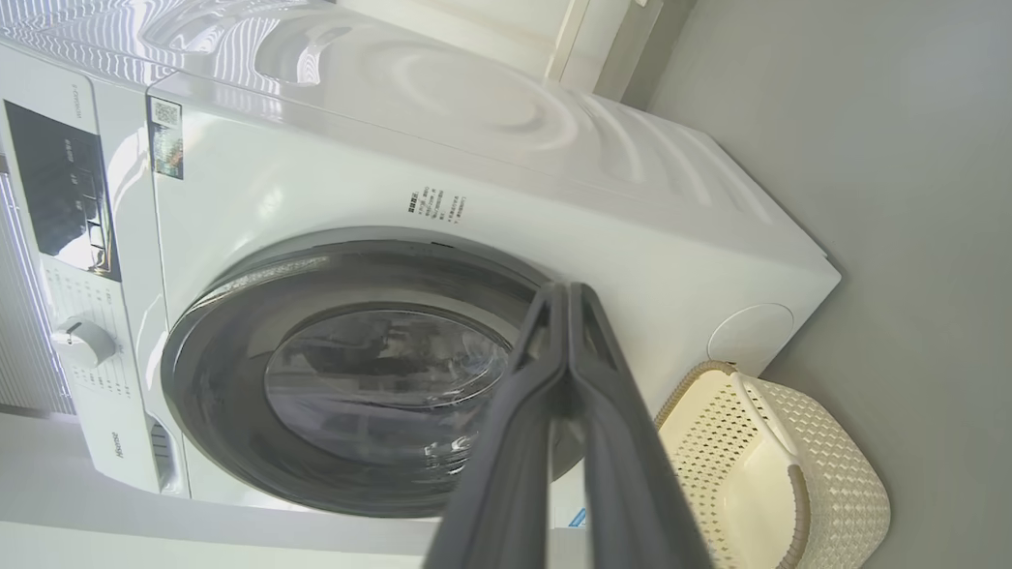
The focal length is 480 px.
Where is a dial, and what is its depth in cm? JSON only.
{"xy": [81, 343], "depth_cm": 48.7}
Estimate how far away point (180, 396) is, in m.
0.49
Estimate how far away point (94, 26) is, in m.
0.42
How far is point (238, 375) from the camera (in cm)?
51.8
